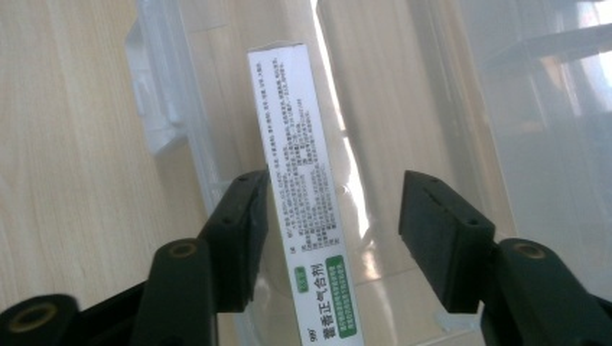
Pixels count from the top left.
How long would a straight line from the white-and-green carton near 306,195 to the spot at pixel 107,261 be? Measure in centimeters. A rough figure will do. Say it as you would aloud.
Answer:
eighteen centimetres
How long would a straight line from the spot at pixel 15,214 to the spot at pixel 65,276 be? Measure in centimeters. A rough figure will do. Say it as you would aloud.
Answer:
six centimetres
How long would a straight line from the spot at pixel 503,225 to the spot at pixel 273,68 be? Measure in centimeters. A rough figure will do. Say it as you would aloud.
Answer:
twenty-three centimetres
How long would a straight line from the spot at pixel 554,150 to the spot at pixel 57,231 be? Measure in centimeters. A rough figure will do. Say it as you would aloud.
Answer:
thirty-nine centimetres
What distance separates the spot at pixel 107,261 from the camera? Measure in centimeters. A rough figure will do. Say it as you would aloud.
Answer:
twenty-three centimetres
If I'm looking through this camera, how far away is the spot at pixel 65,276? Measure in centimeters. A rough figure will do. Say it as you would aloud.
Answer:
twenty-three centimetres
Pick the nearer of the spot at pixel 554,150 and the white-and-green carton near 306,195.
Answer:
the white-and-green carton near 306,195
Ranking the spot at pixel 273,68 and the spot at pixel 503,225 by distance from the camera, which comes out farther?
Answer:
the spot at pixel 503,225
